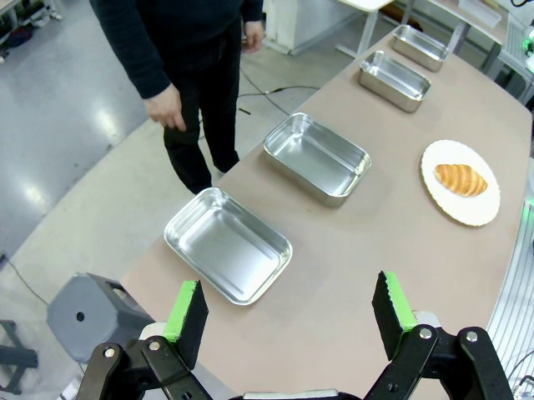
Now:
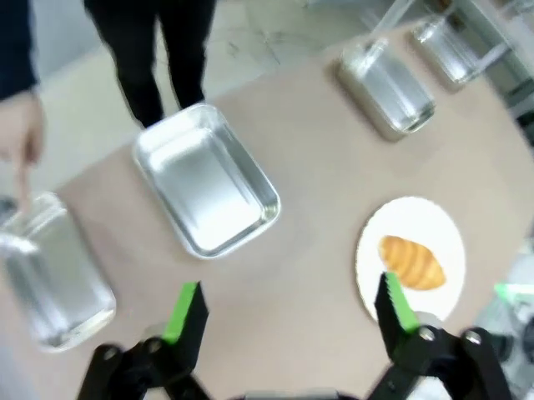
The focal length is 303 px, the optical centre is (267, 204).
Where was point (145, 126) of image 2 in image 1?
[196, 191]
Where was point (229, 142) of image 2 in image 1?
[318, 133]
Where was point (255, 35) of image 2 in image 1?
[259, 95]
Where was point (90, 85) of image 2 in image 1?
[129, 172]
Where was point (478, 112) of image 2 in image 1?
[459, 78]
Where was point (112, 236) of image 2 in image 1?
[258, 215]
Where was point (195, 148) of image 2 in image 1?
[294, 146]
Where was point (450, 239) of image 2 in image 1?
[477, 159]
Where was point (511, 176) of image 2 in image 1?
[501, 111]
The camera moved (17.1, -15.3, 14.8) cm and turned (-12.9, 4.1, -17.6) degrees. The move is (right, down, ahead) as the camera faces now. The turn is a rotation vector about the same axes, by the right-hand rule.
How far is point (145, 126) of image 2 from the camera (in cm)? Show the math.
In image 1: (196, 191)
Lens distortion: too large to triangulate
Depth ≈ 122.0 cm
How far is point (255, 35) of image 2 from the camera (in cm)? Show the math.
In image 1: (259, 95)
Lens distortion: too large to triangulate
Depth ≈ 155.8 cm
